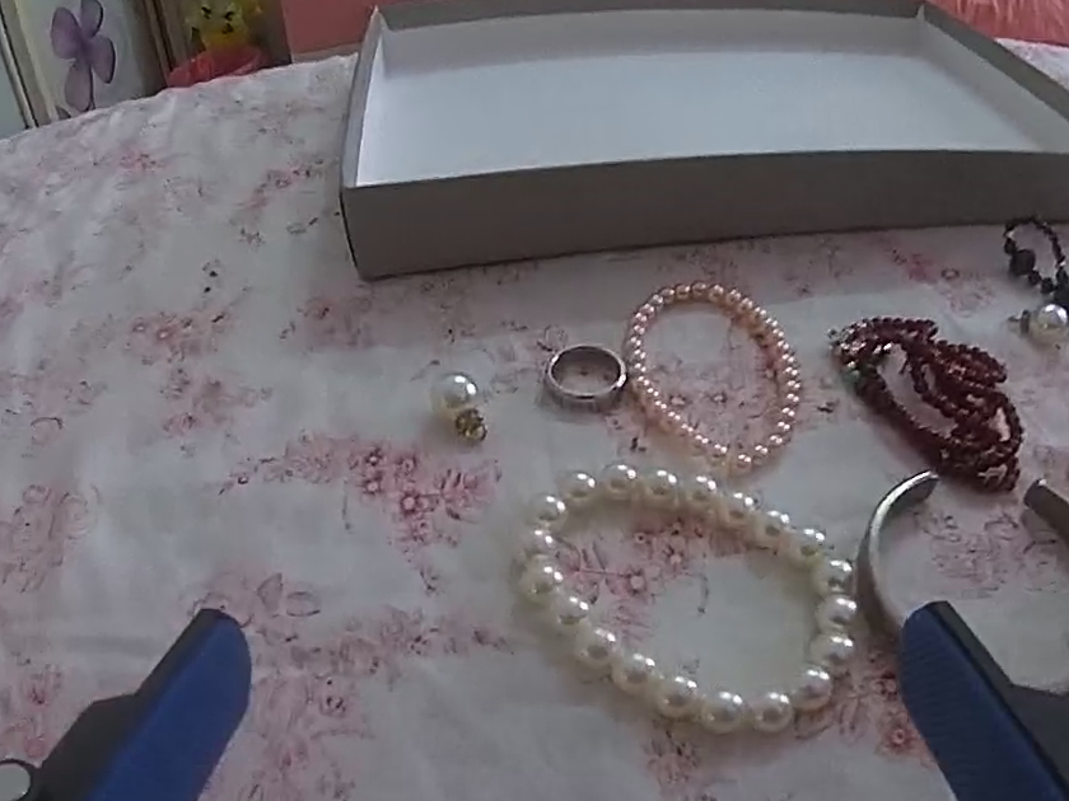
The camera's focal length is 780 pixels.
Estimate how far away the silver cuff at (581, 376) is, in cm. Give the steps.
Real size ~ 2.3 cm
Edge pixels: (543, 370), (626, 384)
Size in pixels = sqrt((626 - 543)**2 + (384 - 370)**2) = 84 px
Distance from the camera = focal length * real size / size in pixels = 780 * 2.3 / 84 = 21.4 cm
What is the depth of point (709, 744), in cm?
14.1
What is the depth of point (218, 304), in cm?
24.2
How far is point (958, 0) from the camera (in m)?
1.03
